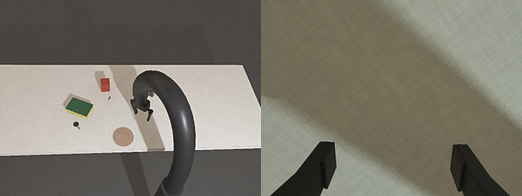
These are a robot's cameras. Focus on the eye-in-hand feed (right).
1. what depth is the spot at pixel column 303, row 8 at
The range from the camera to the spot at pixel column 303, row 8 is 5.0 in.
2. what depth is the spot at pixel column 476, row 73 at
The range from the camera to the spot at pixel column 476, row 73 is 5.7 in.
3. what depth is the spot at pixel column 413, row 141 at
The range from the camera to the spot at pixel column 413, row 141 is 6.0 in.
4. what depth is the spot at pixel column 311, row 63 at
The range from the camera to the spot at pixel column 311, row 63 is 5.3 in.
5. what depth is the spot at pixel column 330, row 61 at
The range from the camera to the spot at pixel column 330, row 61 is 5.3 in.
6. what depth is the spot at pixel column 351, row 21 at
The range from the camera to the spot at pixel column 351, row 21 is 5.1 in.
